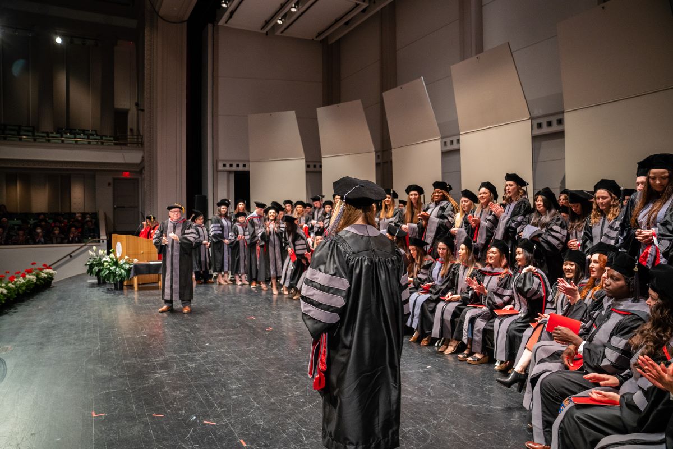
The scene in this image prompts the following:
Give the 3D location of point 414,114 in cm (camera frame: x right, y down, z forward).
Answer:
(164, -233, 970)

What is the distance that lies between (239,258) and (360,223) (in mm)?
8551

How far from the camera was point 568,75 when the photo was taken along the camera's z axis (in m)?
6.63

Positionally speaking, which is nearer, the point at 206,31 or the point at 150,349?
the point at 150,349

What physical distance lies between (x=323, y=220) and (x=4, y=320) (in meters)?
5.81

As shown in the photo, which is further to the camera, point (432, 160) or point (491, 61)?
point (432, 160)

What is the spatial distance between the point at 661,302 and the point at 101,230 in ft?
65.0

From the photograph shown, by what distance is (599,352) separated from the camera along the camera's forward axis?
2777 millimetres

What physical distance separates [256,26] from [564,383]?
13551mm

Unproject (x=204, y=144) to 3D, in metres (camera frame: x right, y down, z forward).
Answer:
(-4.30, -2.62, 15.04)

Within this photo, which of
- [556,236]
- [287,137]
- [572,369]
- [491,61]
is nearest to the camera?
[572,369]

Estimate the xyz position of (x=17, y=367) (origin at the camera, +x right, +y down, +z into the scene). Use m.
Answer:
(-3.22, 1.45, 4.64)

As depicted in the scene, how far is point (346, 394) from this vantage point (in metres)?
2.15

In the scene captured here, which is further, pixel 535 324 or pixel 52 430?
pixel 535 324

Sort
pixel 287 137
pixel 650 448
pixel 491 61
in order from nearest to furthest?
pixel 650 448 → pixel 491 61 → pixel 287 137

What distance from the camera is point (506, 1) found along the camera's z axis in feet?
28.9

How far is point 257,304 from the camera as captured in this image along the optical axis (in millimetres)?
8078

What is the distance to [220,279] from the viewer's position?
35.6 ft

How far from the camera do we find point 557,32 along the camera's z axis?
7234mm

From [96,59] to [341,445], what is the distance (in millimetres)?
24686

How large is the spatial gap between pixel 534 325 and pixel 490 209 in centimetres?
234

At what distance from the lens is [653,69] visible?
5.69 meters

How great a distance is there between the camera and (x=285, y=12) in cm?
1262
